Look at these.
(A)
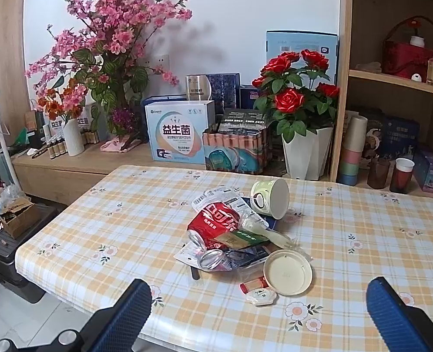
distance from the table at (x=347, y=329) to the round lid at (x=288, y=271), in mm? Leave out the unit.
158

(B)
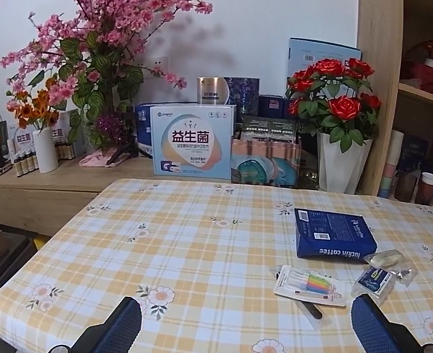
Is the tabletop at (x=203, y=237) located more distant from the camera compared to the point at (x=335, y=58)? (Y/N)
N

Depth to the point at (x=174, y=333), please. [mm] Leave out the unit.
283

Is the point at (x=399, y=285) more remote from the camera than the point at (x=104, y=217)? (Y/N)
N

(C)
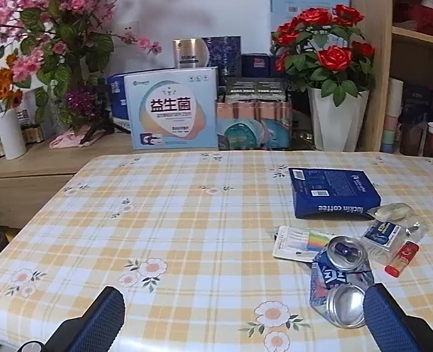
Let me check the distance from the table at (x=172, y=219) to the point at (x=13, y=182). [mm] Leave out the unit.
791

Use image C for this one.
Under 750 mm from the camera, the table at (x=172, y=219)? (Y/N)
Y

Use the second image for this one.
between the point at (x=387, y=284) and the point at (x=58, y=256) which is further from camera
point at (x=58, y=256)

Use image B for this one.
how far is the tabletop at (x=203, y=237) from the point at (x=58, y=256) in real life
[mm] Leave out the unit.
292

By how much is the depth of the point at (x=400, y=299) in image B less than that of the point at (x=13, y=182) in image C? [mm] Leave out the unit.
594

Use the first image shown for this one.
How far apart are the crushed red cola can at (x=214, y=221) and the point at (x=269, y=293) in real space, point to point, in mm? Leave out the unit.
184

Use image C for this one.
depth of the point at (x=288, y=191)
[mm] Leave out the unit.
559

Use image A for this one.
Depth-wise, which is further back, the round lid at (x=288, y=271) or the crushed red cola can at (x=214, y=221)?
crushed red cola can

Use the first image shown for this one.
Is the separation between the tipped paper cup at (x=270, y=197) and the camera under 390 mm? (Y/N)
N

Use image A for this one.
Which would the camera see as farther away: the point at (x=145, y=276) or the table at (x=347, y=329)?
point at (x=145, y=276)

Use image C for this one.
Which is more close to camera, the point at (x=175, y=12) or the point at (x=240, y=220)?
point at (x=240, y=220)

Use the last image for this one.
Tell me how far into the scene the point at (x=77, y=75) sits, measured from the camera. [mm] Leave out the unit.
997

